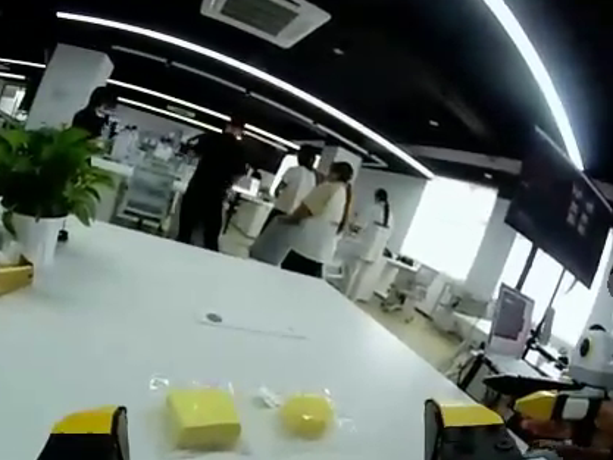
Prompt: Out of the point at (340, 109) and the point at (297, 379), which one is the farther away?
A) the point at (297, 379)
B) the point at (340, 109)
Response: B)

Prompt: Out of the point at (477, 284) and the point at (413, 344), which one is the farther away?
A) the point at (477, 284)
B) the point at (413, 344)
Response: A)

Prompt: Out of the point at (102, 246) and the point at (316, 197), which one is the farther away?
A) the point at (316, 197)
B) the point at (102, 246)
Response: A)

